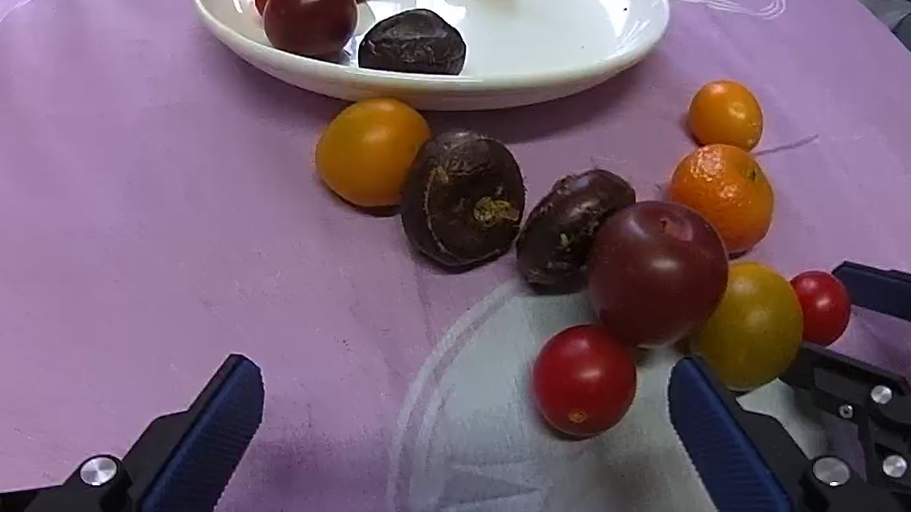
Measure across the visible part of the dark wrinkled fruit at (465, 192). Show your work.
Real span ≈ 4.3 cm
Edges: (445, 267), (481, 135)
Span in pixels = √((481 − 445)² + (267 − 135)²) = 137 px
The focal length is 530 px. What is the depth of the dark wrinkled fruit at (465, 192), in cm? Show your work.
Distance = focal length × real span ÷ span in pixels = 530 × 4.3 ÷ 137 = 16.6 cm
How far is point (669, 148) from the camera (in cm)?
22.6
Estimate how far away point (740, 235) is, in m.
0.175
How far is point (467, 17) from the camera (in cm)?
26.8
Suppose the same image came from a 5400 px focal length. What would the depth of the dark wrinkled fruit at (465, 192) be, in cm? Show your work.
Distance = focal length × real span ÷ span in pixels = 5400 × 4.3 ÷ 137 = 169.5 cm
